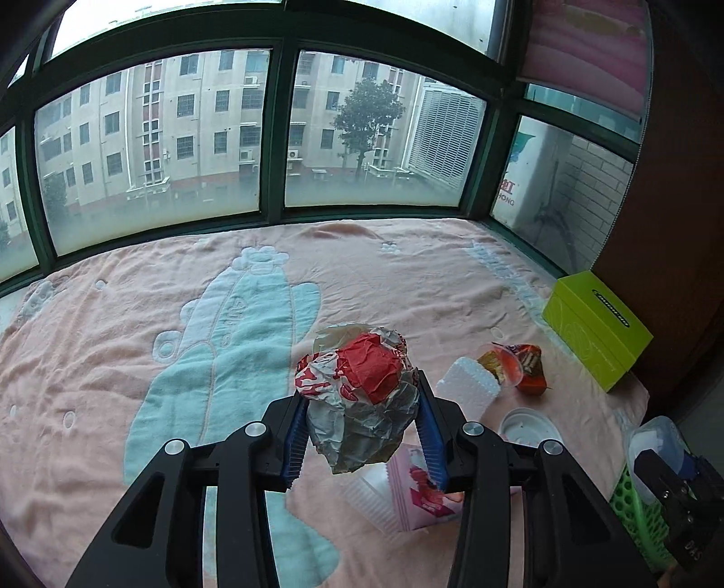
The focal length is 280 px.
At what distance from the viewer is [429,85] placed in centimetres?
51.8

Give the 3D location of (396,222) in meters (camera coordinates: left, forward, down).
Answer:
(-0.086, 0.668, -0.212)

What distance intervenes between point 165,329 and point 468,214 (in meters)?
0.858

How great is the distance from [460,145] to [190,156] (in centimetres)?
71.1

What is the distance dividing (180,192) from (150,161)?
106 millimetres

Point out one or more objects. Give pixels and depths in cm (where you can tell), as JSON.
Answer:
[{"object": "white lid", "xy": [529, 428], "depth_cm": 26.6}, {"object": "pink packet", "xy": [420, 493], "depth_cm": 16.1}, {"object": "pink blanket", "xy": [113, 362]}]

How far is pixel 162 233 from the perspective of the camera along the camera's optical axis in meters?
0.477

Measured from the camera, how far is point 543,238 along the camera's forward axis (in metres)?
1.003

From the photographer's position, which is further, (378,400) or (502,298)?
(502,298)

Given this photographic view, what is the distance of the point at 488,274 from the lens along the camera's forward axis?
541mm

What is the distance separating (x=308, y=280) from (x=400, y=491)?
1.111ft

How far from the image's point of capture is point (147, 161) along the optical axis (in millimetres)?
386

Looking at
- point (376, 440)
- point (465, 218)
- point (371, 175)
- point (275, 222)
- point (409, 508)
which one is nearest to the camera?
point (376, 440)

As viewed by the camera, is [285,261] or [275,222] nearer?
[285,261]

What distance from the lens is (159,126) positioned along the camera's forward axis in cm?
35.4

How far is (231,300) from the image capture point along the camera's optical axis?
37.3 centimetres

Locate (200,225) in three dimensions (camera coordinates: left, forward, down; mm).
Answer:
(349, 515, -179)

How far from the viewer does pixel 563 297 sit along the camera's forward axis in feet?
1.307
